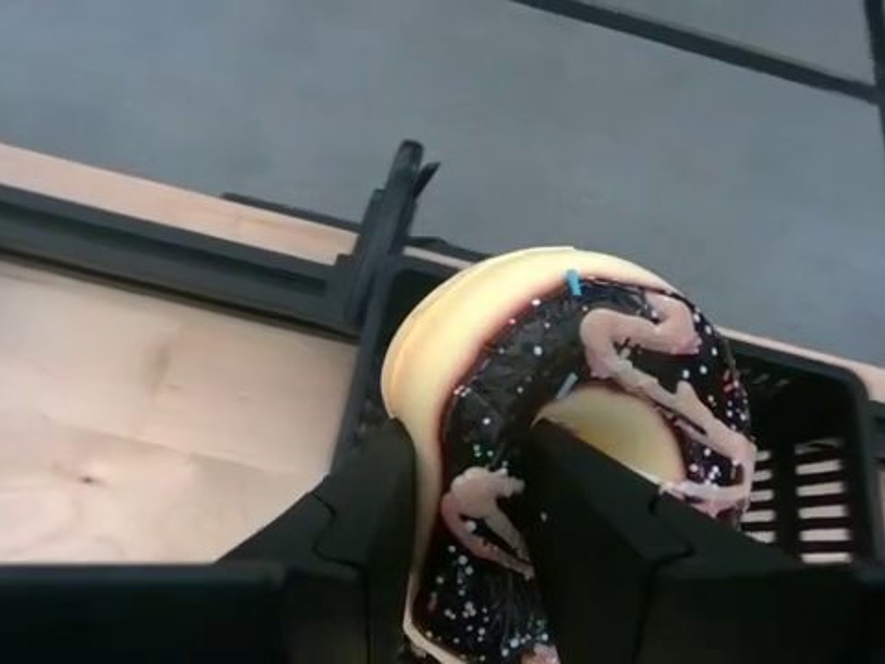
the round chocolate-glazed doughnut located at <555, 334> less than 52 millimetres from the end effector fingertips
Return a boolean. True
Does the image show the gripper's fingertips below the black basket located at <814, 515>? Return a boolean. False
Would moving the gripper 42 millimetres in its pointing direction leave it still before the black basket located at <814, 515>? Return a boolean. True
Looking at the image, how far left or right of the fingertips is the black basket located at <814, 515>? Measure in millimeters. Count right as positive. +114
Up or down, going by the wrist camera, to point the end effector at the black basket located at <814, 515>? down
